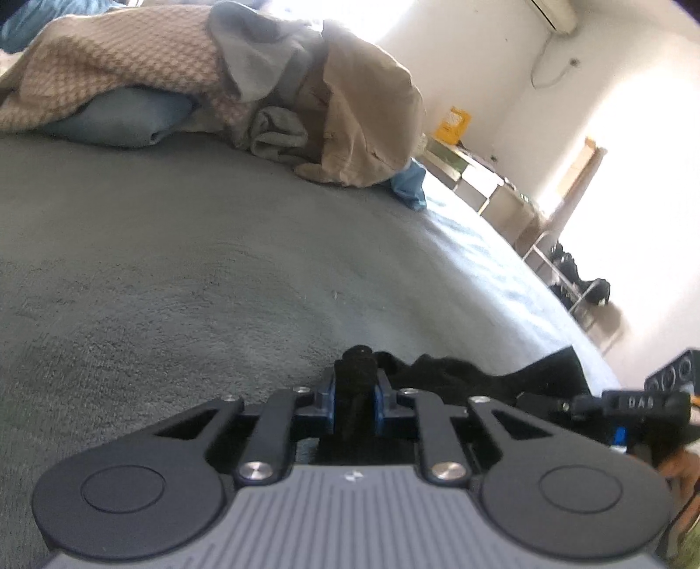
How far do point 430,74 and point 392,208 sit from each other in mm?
2246

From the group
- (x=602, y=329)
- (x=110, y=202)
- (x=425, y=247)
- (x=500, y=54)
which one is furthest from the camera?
(x=500, y=54)

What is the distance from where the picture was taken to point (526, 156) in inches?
84.43

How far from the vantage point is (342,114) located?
0.395m

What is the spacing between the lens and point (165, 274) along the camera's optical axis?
0.536 ft

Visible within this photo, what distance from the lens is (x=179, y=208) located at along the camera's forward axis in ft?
0.717

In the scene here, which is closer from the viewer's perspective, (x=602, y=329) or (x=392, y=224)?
(x=392, y=224)

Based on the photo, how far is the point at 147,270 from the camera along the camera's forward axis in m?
0.158

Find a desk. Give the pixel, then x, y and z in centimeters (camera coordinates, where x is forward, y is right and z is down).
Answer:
(481, 174), at (190.4, 81.3, -75.1)

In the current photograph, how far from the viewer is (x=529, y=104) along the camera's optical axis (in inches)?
85.01

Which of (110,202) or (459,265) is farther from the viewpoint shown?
(459,265)

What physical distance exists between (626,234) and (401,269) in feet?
6.333

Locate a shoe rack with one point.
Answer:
(577, 288)

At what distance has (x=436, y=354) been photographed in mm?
245

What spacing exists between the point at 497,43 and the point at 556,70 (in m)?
0.588

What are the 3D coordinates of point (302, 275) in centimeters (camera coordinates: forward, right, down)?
(23.5, -3.9, -1.1)

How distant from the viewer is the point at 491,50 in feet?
6.461

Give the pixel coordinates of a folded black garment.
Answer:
(460, 372)

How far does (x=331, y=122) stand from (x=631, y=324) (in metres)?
1.854

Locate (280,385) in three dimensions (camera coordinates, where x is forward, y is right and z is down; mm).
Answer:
(151, -37, 46)
